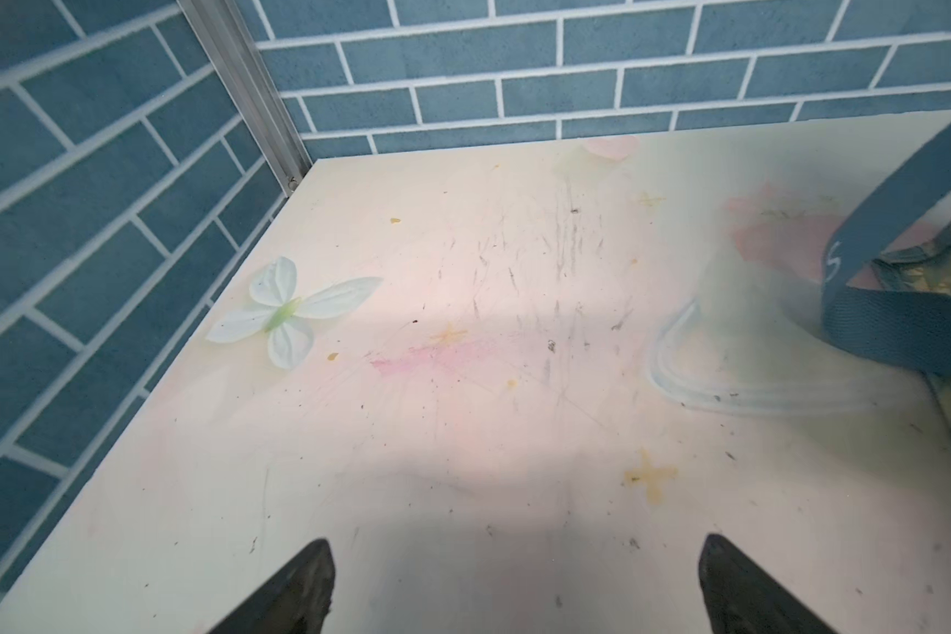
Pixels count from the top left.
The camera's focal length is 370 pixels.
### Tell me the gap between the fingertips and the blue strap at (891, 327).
roughly 23.9 cm

